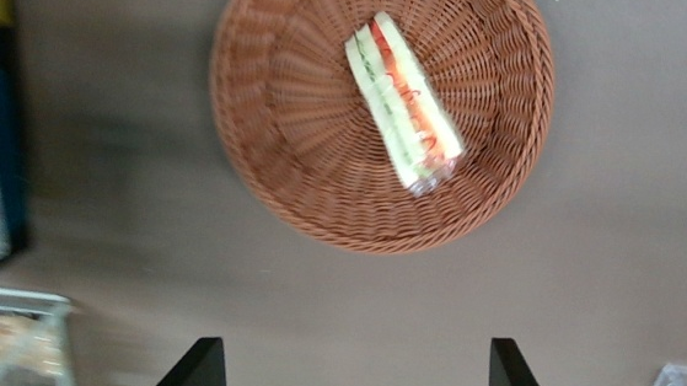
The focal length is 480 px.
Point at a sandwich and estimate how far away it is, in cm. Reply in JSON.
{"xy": [403, 102], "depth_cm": 37.1}
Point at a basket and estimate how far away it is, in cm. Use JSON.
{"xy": [283, 139], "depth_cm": 46.7}
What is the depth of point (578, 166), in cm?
48.0
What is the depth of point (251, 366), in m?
0.58
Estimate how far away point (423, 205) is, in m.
0.47
